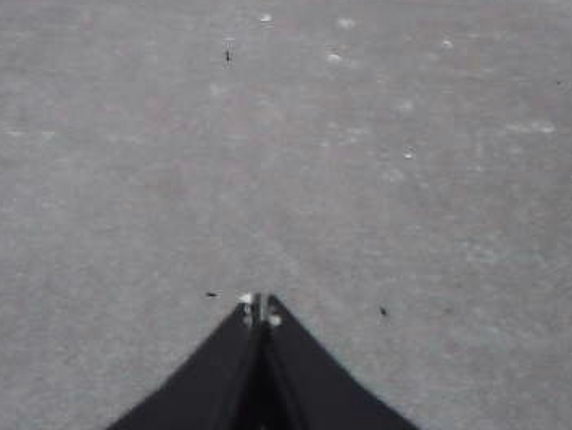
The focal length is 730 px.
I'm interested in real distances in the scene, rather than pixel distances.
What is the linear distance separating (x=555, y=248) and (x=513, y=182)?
0.196ft

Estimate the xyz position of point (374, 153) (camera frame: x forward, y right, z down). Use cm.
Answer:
(42.6, 5.2, -3.6)

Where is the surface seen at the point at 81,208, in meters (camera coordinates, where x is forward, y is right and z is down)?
(0.354, -0.100, -0.003)

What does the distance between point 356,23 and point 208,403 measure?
0.538m

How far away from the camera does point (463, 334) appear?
31.3 centimetres

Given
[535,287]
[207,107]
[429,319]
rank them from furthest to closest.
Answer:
[207,107] > [535,287] > [429,319]

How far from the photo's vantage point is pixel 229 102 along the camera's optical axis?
1.510 ft

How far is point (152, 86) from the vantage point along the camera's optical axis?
1.528ft

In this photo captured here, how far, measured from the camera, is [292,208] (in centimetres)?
37.4

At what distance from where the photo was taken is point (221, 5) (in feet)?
1.953

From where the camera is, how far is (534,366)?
0.303 metres

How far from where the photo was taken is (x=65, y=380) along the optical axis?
0.271 metres

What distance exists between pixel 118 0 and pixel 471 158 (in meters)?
0.320

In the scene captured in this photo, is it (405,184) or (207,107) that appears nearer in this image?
(405,184)

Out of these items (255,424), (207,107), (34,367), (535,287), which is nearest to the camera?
(255,424)

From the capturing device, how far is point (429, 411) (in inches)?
10.97

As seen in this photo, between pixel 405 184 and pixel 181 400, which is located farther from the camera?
pixel 405 184

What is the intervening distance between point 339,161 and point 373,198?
0.038m

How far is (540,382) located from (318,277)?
0.327 feet

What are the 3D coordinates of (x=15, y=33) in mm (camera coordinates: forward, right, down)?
(510, -193, -130)

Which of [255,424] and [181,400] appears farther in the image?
[255,424]

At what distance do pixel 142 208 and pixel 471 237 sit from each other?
164mm

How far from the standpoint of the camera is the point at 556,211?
1.298 ft
